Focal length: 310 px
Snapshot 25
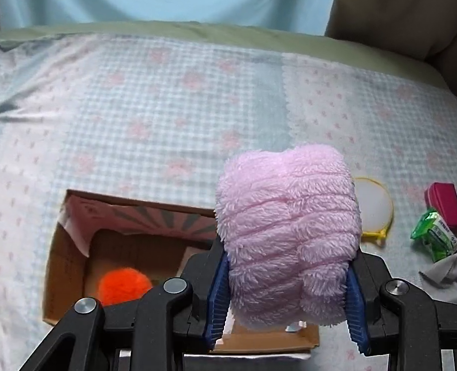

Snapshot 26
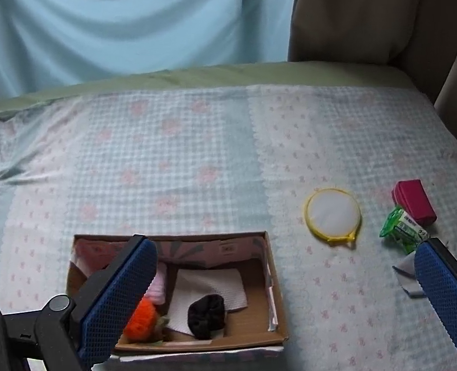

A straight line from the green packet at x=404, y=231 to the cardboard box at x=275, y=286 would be 270 mm long.
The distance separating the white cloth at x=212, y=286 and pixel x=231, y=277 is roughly 35 mm.
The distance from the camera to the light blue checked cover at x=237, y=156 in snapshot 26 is 668 mm.
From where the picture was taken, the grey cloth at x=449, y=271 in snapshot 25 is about 415 mm away.
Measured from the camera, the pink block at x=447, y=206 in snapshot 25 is 463 mm away.
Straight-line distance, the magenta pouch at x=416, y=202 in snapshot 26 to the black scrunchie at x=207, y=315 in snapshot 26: 442 mm.
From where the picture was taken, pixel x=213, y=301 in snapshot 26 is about 467 mm away.
